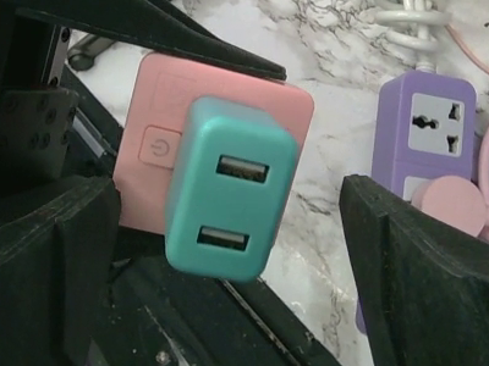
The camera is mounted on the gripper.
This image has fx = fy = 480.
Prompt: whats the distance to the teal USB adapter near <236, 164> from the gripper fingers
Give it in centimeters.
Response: 3.6 cm

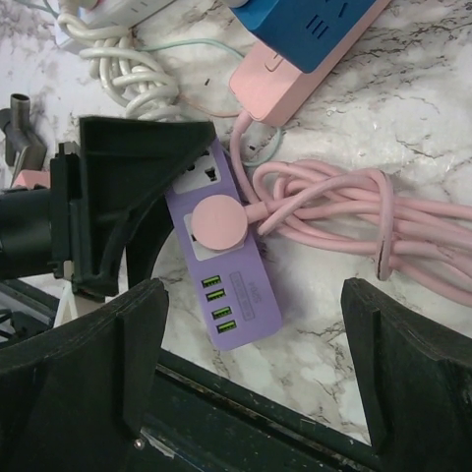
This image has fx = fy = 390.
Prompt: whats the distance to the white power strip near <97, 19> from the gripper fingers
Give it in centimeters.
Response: 32.6 cm

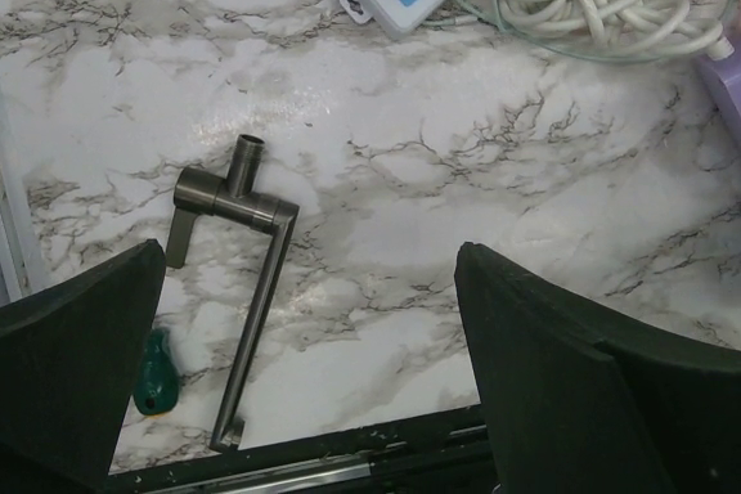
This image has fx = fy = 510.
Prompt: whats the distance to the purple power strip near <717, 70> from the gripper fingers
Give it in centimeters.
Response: 32.6 cm

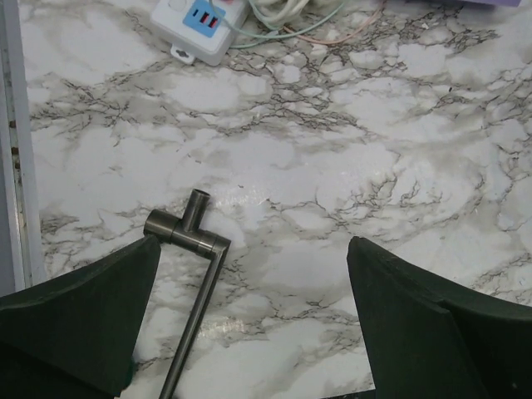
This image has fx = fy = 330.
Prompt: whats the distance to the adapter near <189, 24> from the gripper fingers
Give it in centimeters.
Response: 28.7 cm

